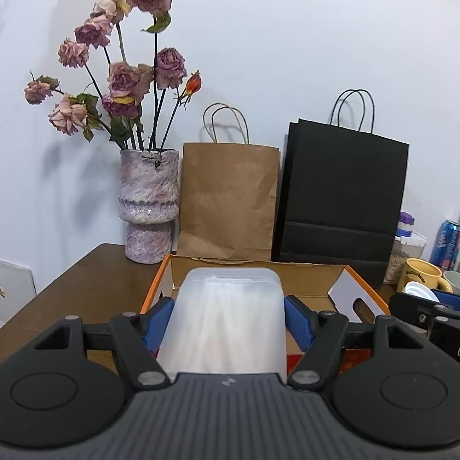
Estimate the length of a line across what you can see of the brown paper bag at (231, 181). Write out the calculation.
Physical span ≈ 20.3 cm
Opposite edges: (181, 177), (276, 186)
Span in pixels = √((276 - 181)² + (186 - 177)²) = 95 px
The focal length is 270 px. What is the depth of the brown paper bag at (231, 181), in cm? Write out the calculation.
Distance = focal length × physical span / span in pixels = 270 × 20.3 / 95 = 57.7 cm
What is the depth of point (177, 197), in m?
0.548
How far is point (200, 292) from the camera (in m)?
0.143
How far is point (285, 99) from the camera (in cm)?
52.7
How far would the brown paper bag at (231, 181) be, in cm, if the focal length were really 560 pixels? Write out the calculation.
Distance = focal length × physical span / span in pixels = 560 × 20.3 / 95 = 119.7 cm
